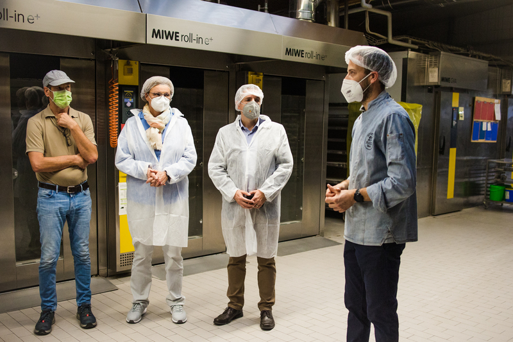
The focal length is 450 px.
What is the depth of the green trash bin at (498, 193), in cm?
815.6
